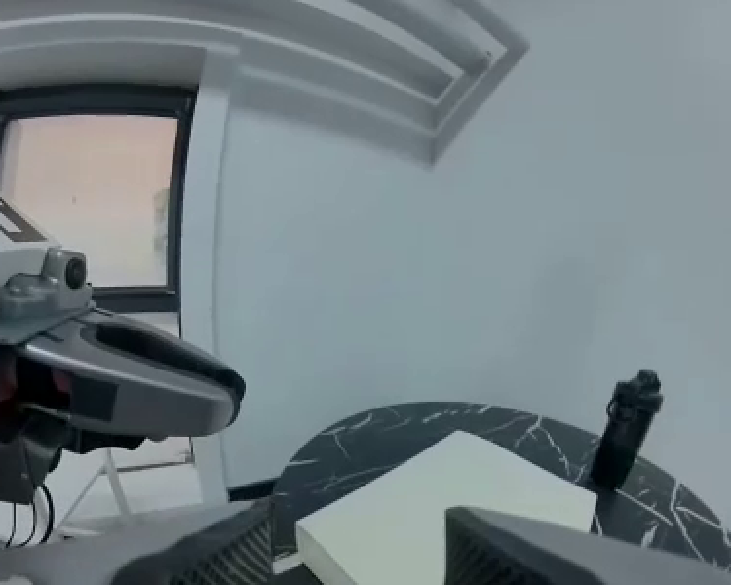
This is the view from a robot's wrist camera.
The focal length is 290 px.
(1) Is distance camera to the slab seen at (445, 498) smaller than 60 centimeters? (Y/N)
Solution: Y
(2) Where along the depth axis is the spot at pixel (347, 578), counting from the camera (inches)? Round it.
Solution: 7 inches
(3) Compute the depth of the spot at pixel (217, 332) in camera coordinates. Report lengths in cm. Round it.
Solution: 100 centimeters
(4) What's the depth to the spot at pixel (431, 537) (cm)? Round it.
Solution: 23 centimeters
